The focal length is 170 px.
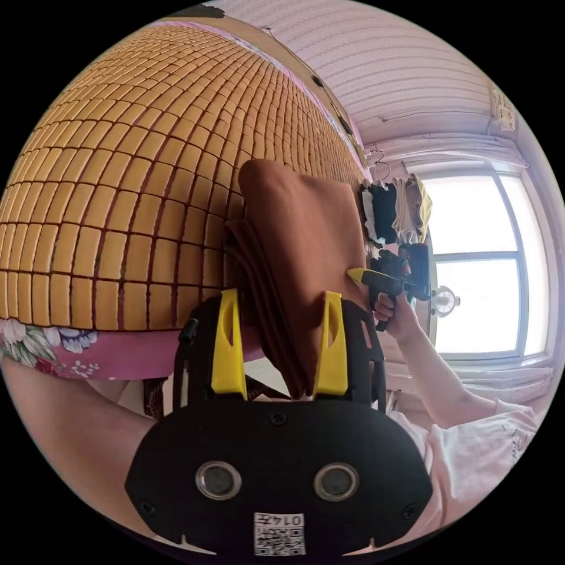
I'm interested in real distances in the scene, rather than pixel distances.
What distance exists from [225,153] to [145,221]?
0.504 feet

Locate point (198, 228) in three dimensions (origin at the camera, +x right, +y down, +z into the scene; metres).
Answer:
(-0.096, -0.067, 0.161)

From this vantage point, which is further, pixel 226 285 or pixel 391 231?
pixel 391 231

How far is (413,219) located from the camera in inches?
20.05

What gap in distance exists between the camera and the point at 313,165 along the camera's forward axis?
14.83 inches

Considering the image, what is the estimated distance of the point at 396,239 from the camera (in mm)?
647

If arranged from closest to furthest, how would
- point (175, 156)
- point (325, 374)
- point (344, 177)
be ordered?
point (325, 374) → point (175, 156) → point (344, 177)

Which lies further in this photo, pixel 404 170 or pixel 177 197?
pixel 404 170

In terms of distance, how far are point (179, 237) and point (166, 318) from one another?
0.083m

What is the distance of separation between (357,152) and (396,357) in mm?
1941

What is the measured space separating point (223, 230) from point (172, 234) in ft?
0.203

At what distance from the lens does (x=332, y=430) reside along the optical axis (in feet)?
0.135

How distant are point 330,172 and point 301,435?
617 millimetres

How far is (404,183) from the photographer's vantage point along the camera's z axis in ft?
1.691

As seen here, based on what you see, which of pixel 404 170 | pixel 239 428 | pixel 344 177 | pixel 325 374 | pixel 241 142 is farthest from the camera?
pixel 404 170

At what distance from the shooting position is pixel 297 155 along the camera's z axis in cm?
32.6

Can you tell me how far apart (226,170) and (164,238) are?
0.420ft

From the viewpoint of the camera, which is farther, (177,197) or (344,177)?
(344,177)

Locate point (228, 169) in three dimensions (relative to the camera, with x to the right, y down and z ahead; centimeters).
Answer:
(-7.9, -16.4, 18.7)

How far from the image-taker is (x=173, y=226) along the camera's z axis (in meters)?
0.141

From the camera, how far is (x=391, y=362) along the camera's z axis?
1460 millimetres

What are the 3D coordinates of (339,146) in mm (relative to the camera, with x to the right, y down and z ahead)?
(264, -684, 600)

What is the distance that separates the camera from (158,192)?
0.122m
